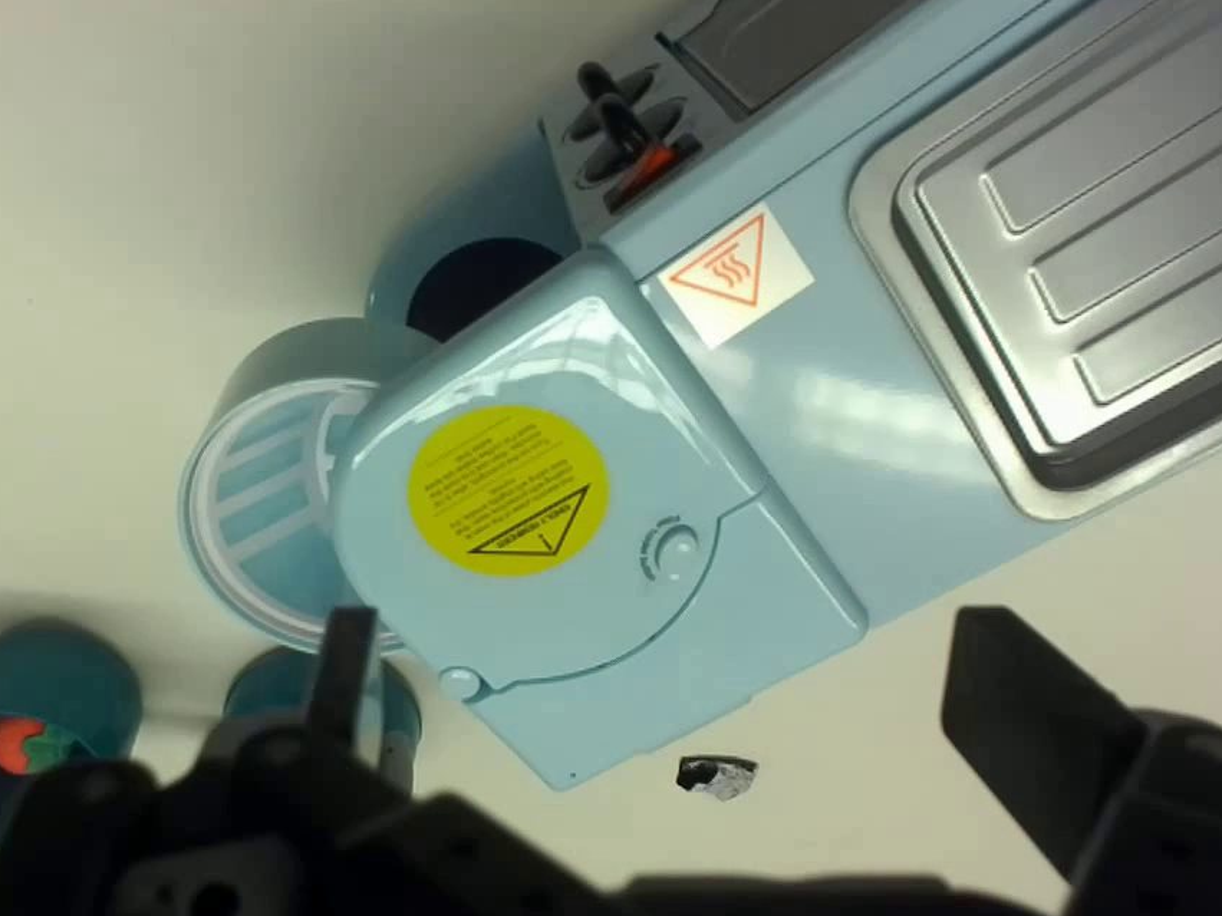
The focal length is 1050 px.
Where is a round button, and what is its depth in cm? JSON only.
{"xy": [675, 550], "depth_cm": 35.0}
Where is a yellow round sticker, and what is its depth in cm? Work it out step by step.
Pixel: (510, 478)
Edge pixels: (408, 491), (608, 491)
Span in the image = 608 - 408 = 200 px
True span ≈ 6.4 cm
Depth = focal length * true span / span in the image = 1050 * 6.4 / 200 = 33.6 cm
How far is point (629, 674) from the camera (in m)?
0.38
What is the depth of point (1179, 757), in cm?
11.3
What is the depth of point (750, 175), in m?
0.29
